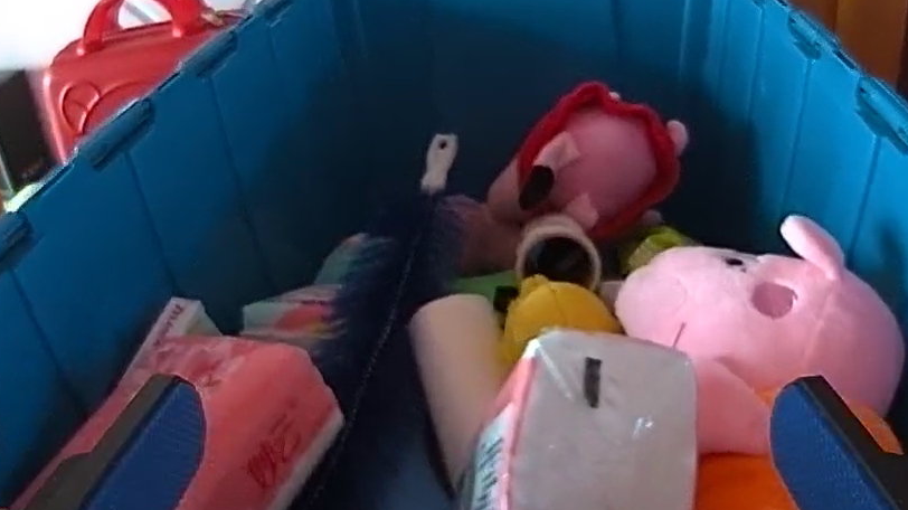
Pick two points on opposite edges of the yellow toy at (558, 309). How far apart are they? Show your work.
Physical size: about 4.3 cm
Edge pixels: (502, 328), (598, 297)
Size in pixels = sqrt((598 - 502)^2 + (328 - 297)^2) = 101 px
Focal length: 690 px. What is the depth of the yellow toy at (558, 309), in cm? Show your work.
Distance = focal length * physical size / size in pixels = 690 * 4.3 / 101 = 29.4 cm
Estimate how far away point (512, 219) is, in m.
0.430
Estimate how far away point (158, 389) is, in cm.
9.8
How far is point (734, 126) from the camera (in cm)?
51.3
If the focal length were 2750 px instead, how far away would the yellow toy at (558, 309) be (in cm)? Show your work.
Distance = focal length * physical size / size in pixels = 2750 * 4.3 / 101 = 117.1 cm
